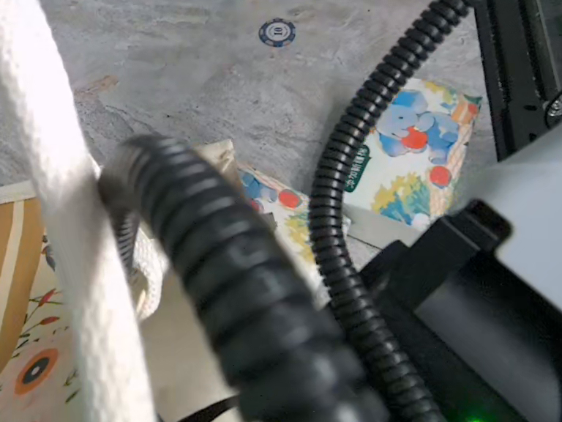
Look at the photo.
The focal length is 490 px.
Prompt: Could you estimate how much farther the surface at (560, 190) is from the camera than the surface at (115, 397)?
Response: Roughly 8.4 cm

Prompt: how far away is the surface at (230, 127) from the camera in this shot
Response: Roughly 53.4 cm

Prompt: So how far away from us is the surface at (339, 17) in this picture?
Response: Roughly 61.3 cm

